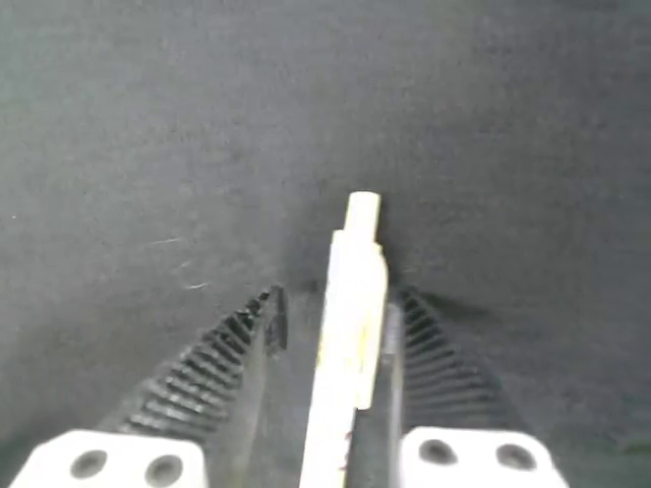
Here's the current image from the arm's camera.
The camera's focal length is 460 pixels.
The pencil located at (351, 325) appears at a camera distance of 11.9 centimeters.
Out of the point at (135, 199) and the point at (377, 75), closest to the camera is the point at (377, 75).
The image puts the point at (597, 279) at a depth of 10.8 centimeters.
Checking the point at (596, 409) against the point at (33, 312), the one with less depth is the point at (596, 409).
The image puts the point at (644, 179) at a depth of 10.1 centimeters.
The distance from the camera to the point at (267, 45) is 11.6 centimeters.
